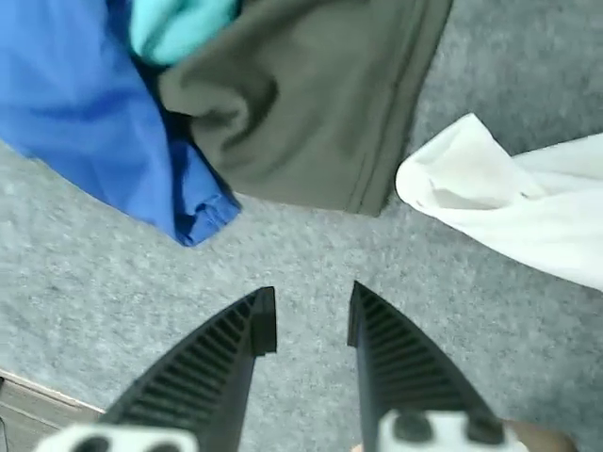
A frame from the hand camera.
Let me know the depth of the blue shirt at pixel [85, 104]. Approximately 0.227 metres.
How far from the camera would you say pixel [133, 235] is? It's about 0.293 metres away.
Compute the depth of the bare grey table at pixel [282, 253] in camera coordinates. 0.273 metres or so.
From where the camera sits, does pixel [105, 281] lie nearer than pixel [598, 435]? No
the depth at pixel [518, 191]? I'd say 0.214 metres.
which is nearer, pixel [414, 233] or pixel [365, 336] Pixel [365, 336] is nearer.
